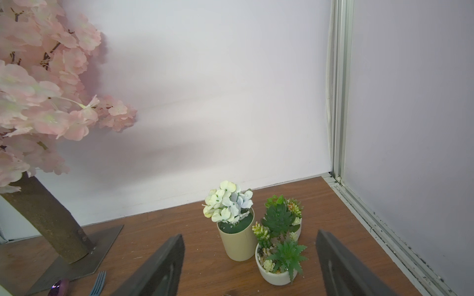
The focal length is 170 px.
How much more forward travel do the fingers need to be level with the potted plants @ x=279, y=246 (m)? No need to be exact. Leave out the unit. 0.13
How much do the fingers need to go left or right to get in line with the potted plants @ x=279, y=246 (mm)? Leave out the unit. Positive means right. +62
